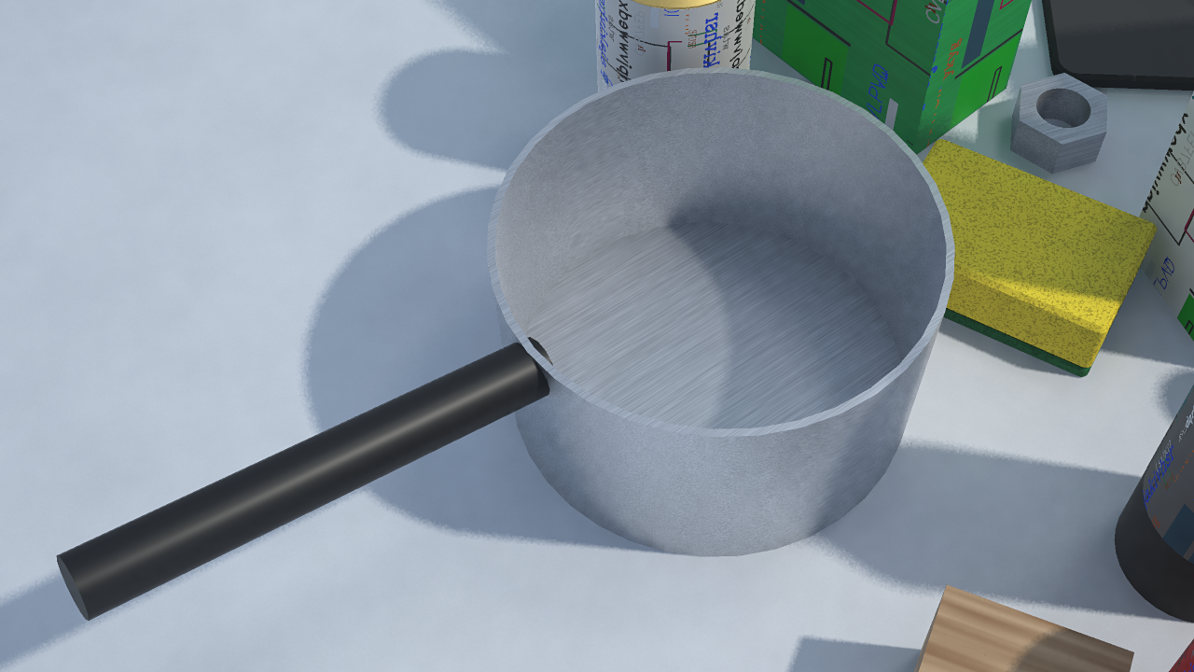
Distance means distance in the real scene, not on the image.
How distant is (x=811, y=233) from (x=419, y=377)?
0.18m

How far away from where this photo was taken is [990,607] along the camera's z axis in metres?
0.51

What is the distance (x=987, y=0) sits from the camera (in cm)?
64.1

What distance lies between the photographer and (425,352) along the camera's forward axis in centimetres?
64.1

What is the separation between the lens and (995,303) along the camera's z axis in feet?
2.03

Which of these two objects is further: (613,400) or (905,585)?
(613,400)

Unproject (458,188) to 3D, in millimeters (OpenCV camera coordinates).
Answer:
(-63, -68, 692)

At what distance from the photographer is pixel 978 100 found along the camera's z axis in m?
0.70

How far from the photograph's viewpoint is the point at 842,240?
643mm

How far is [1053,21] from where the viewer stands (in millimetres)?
732

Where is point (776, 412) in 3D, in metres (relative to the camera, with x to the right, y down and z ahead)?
(0.073, 0.031, 0.616)

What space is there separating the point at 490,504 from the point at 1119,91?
36.2cm

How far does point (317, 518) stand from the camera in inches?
23.51

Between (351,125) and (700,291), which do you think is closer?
(700,291)

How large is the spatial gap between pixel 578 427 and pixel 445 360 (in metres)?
0.12

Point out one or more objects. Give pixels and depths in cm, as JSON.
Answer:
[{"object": "nut", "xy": [1062, 106], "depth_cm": 70.0}, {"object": "sponge", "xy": [1034, 258], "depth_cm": 61.9}]

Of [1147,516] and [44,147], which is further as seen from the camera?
[44,147]
